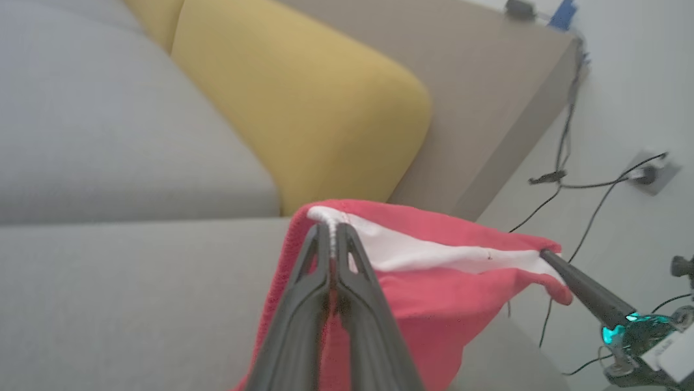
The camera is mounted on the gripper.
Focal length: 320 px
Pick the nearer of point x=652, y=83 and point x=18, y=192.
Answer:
point x=18, y=192
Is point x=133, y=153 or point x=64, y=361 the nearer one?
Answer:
point x=64, y=361
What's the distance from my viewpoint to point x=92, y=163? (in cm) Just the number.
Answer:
47.0
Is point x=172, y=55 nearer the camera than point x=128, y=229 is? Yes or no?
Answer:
No
